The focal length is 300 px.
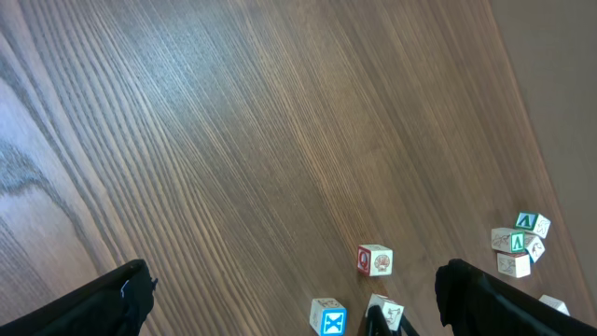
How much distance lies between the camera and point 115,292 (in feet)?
0.253

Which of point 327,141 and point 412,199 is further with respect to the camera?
point 412,199

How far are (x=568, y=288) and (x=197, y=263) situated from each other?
622 mm

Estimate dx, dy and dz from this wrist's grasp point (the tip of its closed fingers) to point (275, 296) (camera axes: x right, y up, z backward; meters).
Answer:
(-0.025, -0.110, -0.244)

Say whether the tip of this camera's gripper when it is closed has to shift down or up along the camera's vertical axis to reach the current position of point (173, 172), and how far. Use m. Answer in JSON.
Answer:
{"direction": "up", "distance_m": 0.030}

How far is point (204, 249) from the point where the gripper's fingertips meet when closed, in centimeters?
24.4

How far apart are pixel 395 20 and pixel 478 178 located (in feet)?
0.853

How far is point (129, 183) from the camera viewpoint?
11.44 inches

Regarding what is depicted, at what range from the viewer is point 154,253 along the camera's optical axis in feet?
0.976

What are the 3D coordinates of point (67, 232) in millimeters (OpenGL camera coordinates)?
(-211, -59, -274)

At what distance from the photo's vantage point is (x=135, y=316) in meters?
0.086

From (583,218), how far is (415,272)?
12.98 inches

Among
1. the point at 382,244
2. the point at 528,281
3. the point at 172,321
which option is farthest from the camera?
the point at 528,281

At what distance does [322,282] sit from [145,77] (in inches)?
11.57

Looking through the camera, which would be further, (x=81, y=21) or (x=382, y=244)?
(x=382, y=244)

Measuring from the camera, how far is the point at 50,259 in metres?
0.269

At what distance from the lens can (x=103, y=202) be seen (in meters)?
0.283

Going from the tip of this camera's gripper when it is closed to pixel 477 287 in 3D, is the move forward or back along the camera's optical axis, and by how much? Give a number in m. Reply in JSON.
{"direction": "back", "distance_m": 0.018}

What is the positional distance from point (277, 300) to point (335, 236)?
9.8 centimetres

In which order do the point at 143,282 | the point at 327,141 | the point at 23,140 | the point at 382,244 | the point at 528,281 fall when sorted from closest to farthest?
the point at 143,282 < the point at 23,140 < the point at 327,141 < the point at 382,244 < the point at 528,281

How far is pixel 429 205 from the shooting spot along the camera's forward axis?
41.7cm

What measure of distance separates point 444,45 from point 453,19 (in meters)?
0.045

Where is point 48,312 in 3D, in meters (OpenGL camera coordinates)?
(-0.051, -0.030, -0.062)

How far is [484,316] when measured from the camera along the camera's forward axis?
2.96 inches

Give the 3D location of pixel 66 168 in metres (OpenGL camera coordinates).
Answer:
(-0.212, 0.000, -0.274)

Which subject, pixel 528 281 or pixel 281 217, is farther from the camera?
pixel 528 281

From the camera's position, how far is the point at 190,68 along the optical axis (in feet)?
1.019
